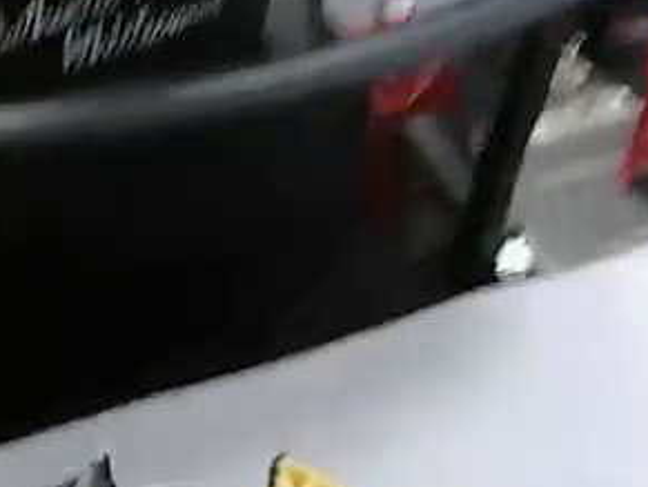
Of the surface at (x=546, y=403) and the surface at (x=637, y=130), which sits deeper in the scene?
surface at (x=637, y=130)
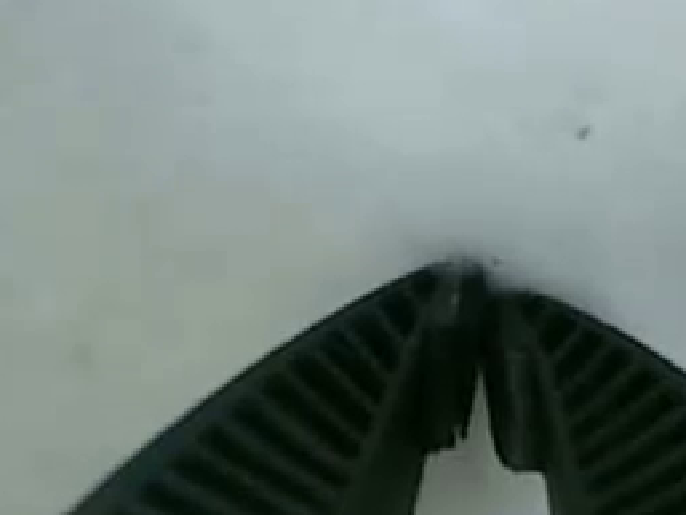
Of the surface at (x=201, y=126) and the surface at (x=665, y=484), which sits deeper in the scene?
surface at (x=201, y=126)
